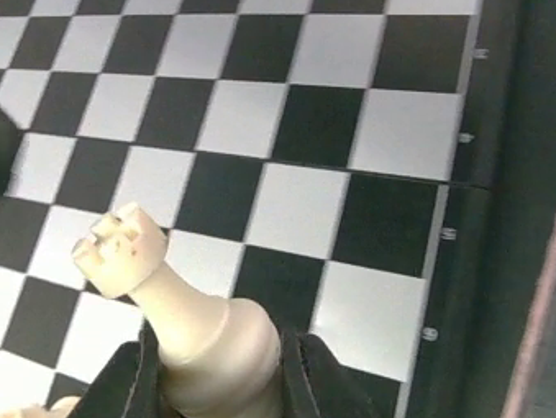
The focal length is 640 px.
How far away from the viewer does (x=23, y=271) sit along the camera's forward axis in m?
0.264

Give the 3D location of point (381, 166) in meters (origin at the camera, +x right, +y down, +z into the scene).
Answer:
(0.035, -0.015, 0.224)

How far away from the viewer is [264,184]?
0.237m

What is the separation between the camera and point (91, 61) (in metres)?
0.290

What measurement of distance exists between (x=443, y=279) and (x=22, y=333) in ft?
0.536

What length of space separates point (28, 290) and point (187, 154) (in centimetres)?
8.8

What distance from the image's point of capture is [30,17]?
1.043 feet

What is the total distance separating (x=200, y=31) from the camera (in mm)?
272

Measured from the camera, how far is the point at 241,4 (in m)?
0.269

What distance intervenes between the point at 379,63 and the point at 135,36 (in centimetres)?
11.6

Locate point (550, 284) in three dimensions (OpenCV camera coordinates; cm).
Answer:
(6.5, 1.8, 16.5)

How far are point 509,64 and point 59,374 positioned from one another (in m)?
0.196

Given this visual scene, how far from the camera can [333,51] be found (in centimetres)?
24.5

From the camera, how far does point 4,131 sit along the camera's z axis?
0.309 ft

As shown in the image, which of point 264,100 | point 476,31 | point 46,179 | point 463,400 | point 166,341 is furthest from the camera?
point 46,179

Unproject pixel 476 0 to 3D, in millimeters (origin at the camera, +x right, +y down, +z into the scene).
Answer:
(70, -74, 232)

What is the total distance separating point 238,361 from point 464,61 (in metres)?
0.175

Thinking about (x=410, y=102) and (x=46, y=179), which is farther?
(x=46, y=179)

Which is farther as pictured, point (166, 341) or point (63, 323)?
point (63, 323)

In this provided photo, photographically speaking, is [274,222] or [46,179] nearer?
[274,222]

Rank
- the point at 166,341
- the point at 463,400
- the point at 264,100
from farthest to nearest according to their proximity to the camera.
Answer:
the point at 264,100
the point at 463,400
the point at 166,341

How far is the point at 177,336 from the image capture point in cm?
7.9

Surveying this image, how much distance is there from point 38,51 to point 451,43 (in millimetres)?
198
